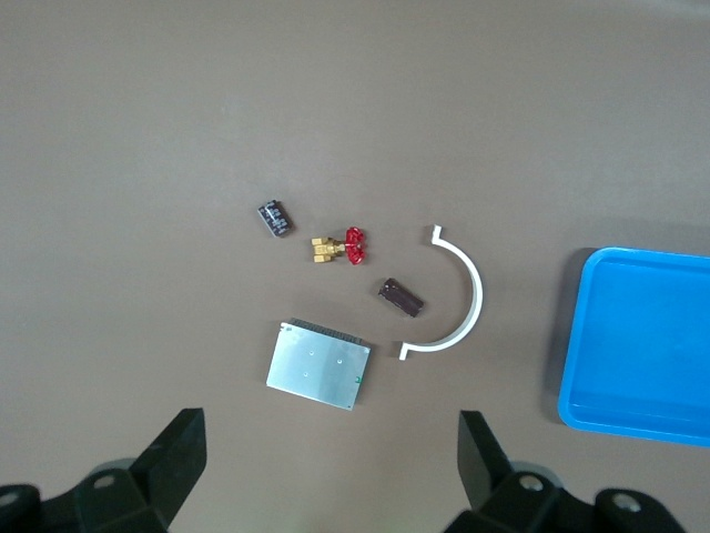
Query: how far forward must the claw go to be level with the capacitor at pixel (402, 298)
Result: For the fingertips to be even with the capacitor at pixel (402, 298), the arm must advance 17.4 inches.
Query: how far is the capacitor at pixel (402, 298) off the gripper centerline, left or right?
Result: The lateral shift required before the jaws line up with the capacitor at pixel (402, 298) is 2.8 inches right.
